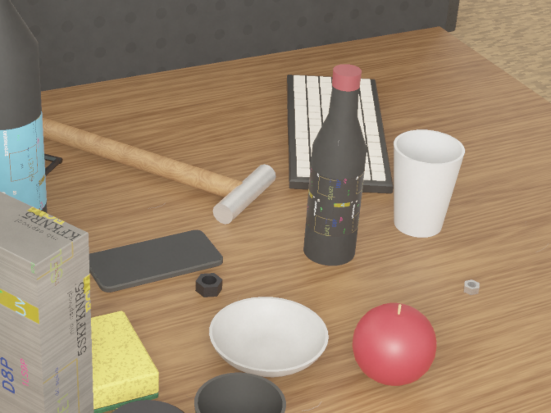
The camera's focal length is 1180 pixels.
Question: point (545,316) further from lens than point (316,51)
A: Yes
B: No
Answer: B

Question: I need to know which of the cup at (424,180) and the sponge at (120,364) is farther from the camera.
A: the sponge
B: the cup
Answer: B

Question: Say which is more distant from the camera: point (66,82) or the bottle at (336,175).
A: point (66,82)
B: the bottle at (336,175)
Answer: A

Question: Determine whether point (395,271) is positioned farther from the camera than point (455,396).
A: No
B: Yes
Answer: B

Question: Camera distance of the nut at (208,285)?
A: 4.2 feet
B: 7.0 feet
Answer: A

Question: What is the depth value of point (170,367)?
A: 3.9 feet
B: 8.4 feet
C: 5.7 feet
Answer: A

